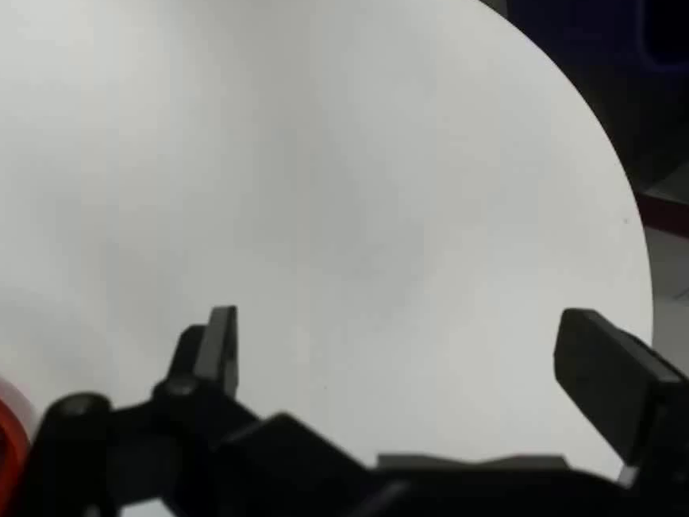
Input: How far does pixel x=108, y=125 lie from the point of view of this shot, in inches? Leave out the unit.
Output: 14.9
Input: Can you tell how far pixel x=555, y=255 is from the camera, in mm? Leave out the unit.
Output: 512
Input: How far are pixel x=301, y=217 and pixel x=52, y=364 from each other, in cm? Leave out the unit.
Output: 21.1
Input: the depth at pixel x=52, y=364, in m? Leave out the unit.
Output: 0.401
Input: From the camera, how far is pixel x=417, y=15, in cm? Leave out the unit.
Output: 43.5
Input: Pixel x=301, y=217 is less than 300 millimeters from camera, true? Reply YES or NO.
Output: NO
